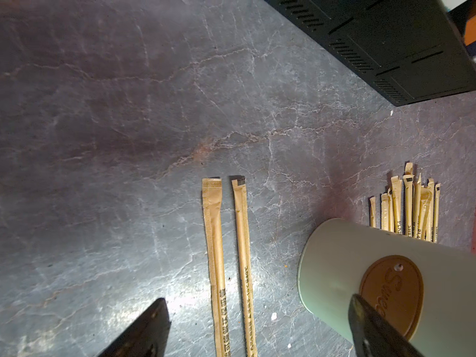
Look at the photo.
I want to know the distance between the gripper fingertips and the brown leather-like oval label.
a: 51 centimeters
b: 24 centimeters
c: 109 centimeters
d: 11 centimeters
d
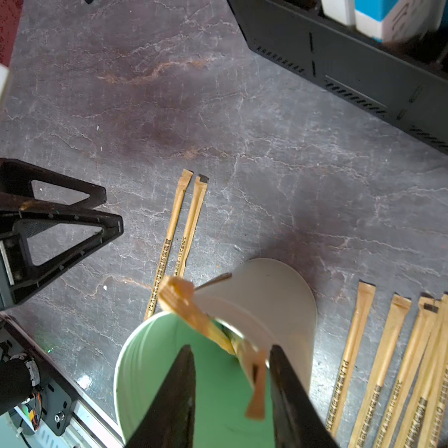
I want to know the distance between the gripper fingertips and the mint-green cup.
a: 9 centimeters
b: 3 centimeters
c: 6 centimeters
a
